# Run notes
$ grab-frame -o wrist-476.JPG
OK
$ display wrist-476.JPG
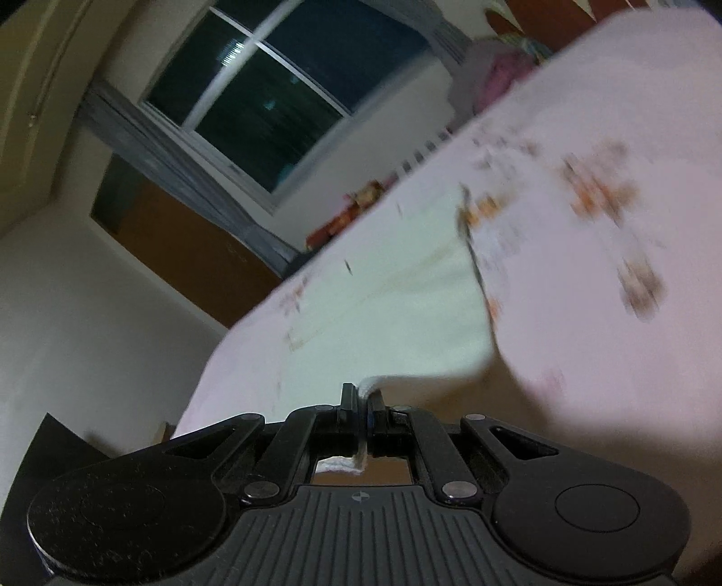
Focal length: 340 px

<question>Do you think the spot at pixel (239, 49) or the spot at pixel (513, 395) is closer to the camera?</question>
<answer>The spot at pixel (513, 395)</answer>
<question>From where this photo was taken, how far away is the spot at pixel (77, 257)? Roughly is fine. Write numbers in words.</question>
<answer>Two thousand eighteen millimetres</answer>
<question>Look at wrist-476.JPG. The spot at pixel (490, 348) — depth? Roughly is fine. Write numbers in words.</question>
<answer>Two hundred eighty-six millimetres</answer>
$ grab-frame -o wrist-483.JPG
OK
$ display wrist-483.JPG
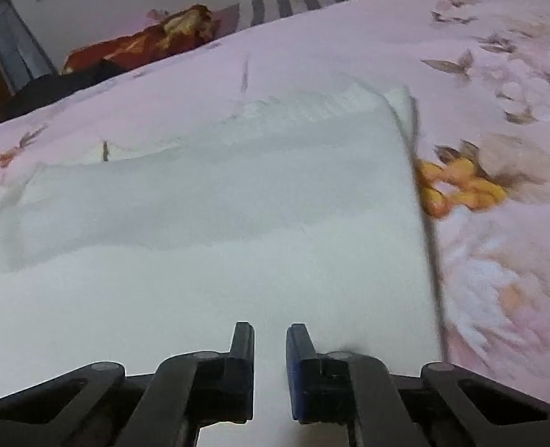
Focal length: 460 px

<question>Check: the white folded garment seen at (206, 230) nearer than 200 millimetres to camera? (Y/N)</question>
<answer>N</answer>
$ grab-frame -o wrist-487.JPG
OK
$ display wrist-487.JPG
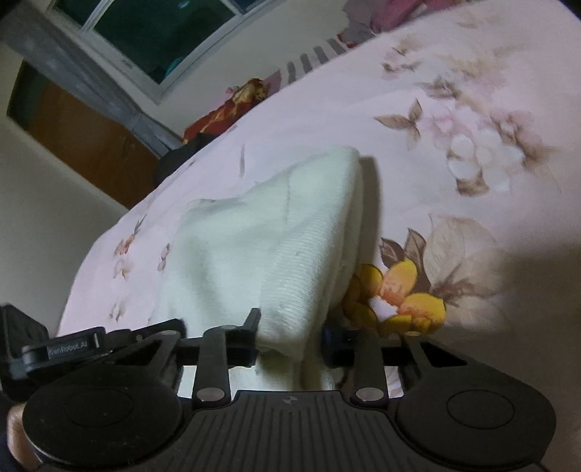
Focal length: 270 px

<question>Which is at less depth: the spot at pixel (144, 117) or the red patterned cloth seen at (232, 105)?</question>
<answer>The red patterned cloth seen at (232, 105)</answer>
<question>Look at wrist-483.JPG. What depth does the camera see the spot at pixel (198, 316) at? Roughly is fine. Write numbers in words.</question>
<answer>Two hundred forty-three millimetres</answer>
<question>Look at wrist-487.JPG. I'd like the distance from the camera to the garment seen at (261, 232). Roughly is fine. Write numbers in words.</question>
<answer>One hundred seventy-six millimetres</answer>
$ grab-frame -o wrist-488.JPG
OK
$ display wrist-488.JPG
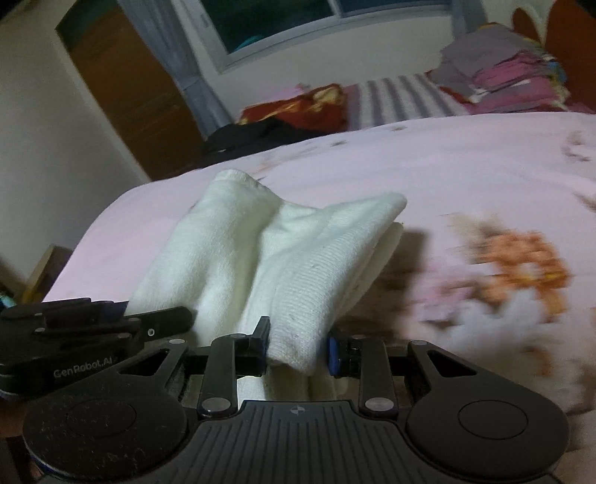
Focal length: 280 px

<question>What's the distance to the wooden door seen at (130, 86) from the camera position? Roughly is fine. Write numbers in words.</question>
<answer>One thousand four hundred ninety-one millimetres</answer>
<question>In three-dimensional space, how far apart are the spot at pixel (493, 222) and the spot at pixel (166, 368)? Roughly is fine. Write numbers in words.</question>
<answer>Three hundred one millimetres</answer>
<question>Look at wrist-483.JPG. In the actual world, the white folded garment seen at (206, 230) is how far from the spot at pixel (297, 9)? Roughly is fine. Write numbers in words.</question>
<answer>One thousand three hundred ninety-three millimetres</answer>
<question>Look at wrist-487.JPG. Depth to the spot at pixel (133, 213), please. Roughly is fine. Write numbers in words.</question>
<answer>Five hundred ninety-two millimetres</answer>
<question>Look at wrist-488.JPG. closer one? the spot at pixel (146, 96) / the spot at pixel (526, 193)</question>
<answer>The spot at pixel (526, 193)</answer>
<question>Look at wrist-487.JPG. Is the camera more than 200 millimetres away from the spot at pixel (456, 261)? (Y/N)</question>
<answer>N</answer>
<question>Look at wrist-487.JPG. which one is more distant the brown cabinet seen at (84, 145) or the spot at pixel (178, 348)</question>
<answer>The brown cabinet seen at (84, 145)</answer>
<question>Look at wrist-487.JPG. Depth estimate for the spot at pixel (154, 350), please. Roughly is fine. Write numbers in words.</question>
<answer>Seventy-five millimetres</answer>
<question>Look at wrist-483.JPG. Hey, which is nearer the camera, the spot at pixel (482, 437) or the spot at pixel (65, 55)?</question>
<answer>The spot at pixel (482, 437)</answer>
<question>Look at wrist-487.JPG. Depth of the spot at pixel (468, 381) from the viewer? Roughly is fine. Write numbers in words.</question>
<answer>Fifty-five millimetres</answer>
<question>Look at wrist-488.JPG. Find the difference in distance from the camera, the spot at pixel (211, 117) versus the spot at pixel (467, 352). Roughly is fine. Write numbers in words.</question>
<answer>One thousand four hundred thirty-eight millimetres</answer>
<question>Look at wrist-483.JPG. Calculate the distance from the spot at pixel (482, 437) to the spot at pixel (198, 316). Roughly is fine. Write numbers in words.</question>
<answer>One hundred ninety-seven millimetres</answer>
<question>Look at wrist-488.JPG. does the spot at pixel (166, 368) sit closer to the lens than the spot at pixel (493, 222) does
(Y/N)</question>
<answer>Y</answer>
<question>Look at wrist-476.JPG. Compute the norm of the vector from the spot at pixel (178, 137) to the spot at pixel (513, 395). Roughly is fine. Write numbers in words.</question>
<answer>Two thousand six hundred thirty-six millimetres</answer>
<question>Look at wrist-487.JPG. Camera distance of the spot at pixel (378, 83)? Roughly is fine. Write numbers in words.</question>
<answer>Two hundred sixty-one millimetres</answer>
